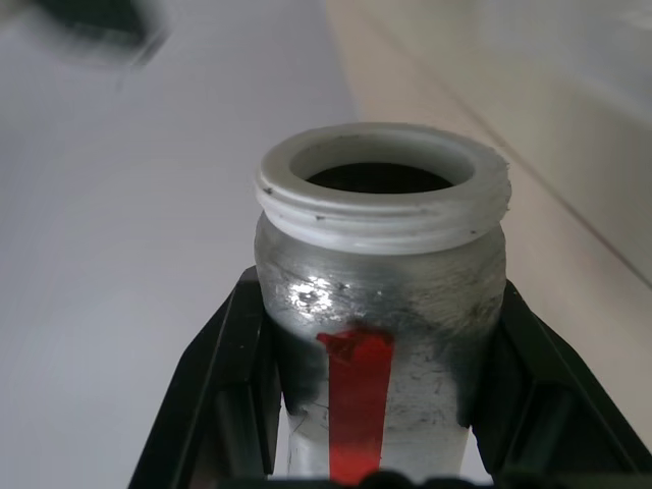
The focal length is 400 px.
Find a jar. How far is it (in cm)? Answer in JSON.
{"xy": [381, 241], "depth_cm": 5.5}
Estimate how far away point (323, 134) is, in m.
0.071
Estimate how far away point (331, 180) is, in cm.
7.3
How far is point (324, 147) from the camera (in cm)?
7.0
